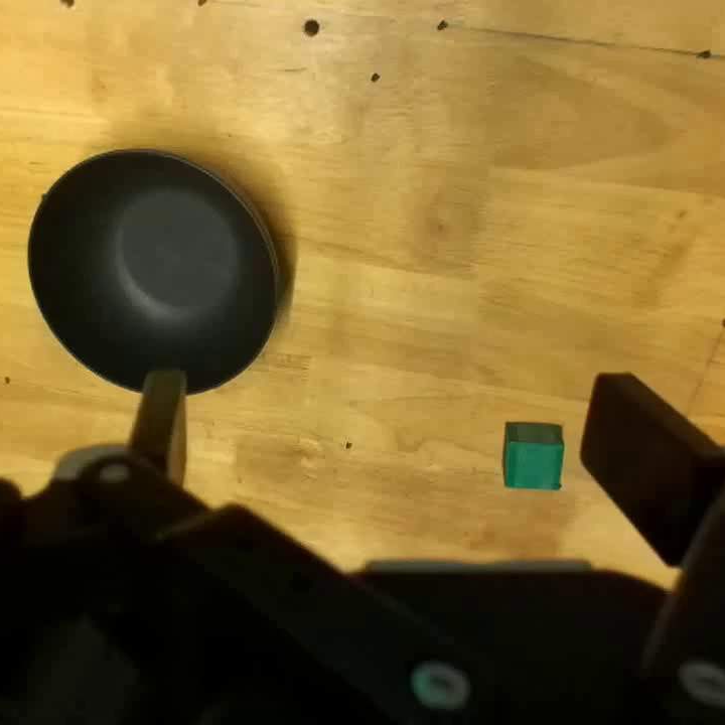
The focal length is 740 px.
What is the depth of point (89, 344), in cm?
55.3
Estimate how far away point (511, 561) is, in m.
0.585
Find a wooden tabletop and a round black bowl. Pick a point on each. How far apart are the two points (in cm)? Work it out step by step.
Wooden tabletop: pixel (394, 252), depth ~ 50.9 cm
Round black bowl: pixel (158, 267), depth ~ 55.2 cm
Difference across the image ~ 16.8 cm
Depth difference = 55.2 - 50.9 = 4.3 cm
Total distance = sqrt(difference across the image**2 + depth difference**2) = sqrt(16.8**2 + 4.3**2) = 17.3 cm
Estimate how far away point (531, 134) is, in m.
0.458
